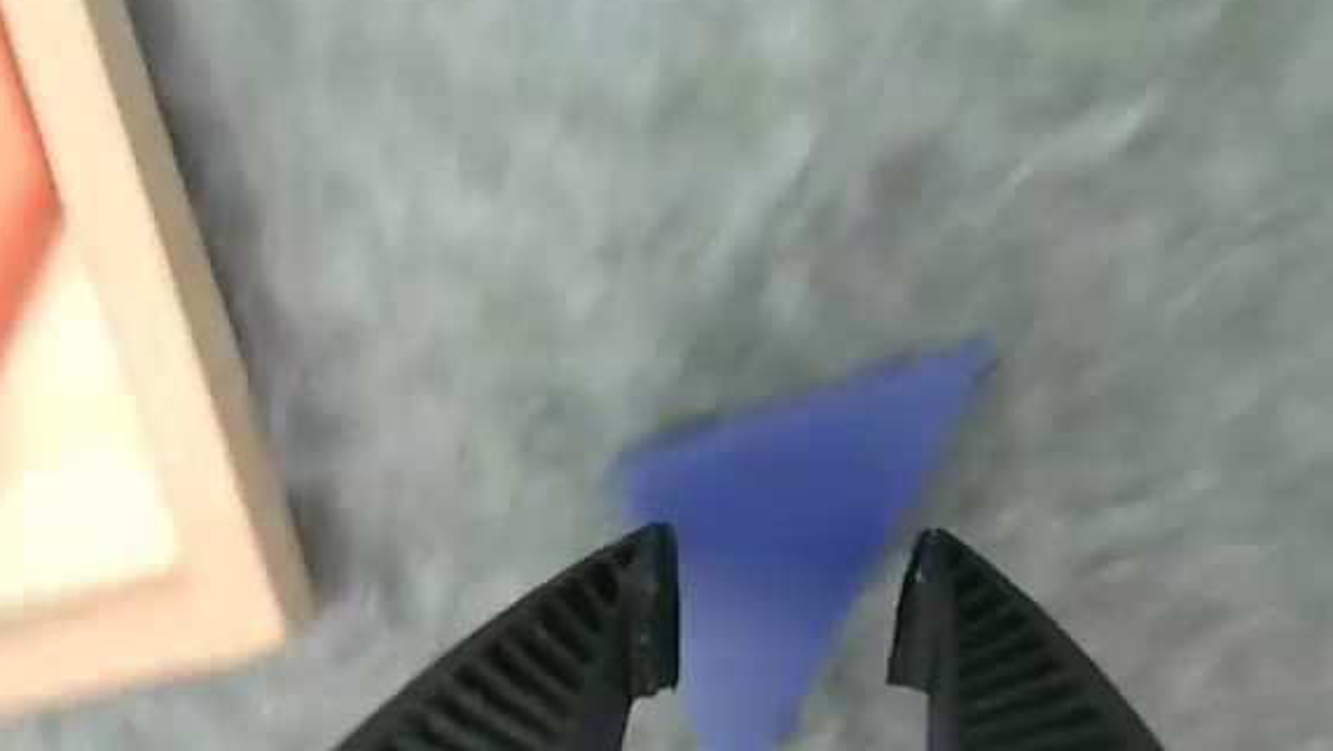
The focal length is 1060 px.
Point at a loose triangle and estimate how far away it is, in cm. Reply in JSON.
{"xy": [793, 469], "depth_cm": 13.5}
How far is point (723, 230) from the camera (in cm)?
13.3
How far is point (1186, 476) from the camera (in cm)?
13.6
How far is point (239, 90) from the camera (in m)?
0.13
